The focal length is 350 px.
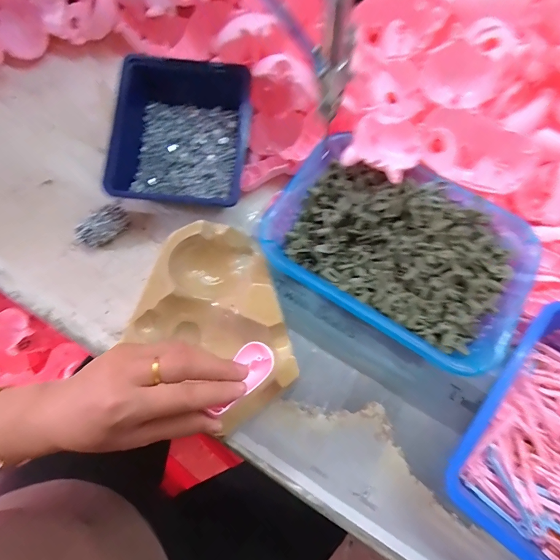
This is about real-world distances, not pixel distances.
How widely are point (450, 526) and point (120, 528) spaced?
0.995 ft

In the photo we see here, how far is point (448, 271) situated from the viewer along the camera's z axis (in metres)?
0.34

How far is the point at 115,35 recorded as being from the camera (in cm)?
46.3

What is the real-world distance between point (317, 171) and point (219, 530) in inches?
19.15

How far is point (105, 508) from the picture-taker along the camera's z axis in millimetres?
336

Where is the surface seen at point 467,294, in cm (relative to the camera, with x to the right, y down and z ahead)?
(18.1, 1.4, 34.0)

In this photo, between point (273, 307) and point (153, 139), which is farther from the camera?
point (153, 139)

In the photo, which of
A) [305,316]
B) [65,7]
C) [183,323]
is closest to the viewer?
[183,323]

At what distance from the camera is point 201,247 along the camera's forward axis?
0.36 m

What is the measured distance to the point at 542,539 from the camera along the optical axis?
30.2 cm

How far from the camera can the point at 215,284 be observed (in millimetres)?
358

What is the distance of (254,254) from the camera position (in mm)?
379

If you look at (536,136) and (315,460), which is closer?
(315,460)

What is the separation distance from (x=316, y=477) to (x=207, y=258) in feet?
0.80

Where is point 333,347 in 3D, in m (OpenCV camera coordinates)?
(0.057, 0.072, 0.375)

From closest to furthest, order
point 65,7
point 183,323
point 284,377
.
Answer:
point 284,377
point 183,323
point 65,7

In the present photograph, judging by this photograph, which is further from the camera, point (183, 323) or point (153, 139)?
point (153, 139)

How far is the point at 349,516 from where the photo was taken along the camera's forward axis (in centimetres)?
32.4

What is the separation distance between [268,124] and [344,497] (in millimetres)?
416

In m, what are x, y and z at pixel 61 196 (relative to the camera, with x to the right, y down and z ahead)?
(-0.266, -0.101, 0.427)

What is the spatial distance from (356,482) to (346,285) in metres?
0.19

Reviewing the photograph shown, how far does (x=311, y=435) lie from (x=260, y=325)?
0.410ft

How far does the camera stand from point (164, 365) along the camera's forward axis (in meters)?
0.24
